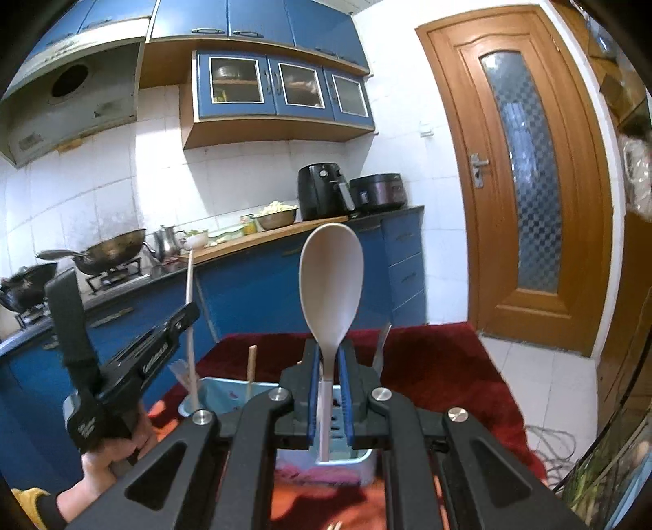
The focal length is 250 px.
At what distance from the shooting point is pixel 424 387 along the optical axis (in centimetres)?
31.1

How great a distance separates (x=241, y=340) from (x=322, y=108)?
117.1cm

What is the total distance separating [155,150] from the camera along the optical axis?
85.5 centimetres

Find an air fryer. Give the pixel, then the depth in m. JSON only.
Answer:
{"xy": [321, 191], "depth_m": 1.131}

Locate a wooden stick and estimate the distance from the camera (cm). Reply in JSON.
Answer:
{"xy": [250, 373], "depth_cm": 22.8}

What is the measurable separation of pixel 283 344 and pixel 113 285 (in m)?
0.61

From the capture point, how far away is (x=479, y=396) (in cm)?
25.5

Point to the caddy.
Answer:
(344,458)

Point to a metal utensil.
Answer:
(381, 347)

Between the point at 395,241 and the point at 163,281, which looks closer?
the point at 163,281

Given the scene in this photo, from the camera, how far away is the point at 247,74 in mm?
793

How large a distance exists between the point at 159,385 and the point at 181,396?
0.33 metres

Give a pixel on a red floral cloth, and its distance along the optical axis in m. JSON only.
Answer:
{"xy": [431, 367], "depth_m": 0.349}

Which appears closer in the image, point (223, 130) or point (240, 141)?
point (223, 130)

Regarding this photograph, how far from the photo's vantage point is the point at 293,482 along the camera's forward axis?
0.20 meters

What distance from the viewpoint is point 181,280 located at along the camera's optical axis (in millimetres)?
613

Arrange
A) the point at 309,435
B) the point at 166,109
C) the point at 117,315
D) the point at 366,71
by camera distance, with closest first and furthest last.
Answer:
the point at 309,435 → the point at 117,315 → the point at 166,109 → the point at 366,71

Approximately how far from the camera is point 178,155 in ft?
3.08

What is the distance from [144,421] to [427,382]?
13.55 inches

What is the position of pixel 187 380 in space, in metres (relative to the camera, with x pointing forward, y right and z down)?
(0.233, -0.155, 0.108)

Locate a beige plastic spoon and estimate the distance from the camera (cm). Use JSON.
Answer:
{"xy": [331, 277], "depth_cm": 12.7}

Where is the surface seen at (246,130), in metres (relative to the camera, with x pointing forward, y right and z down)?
(0.987, -0.380, -0.724)

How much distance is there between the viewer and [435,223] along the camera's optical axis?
1332 millimetres
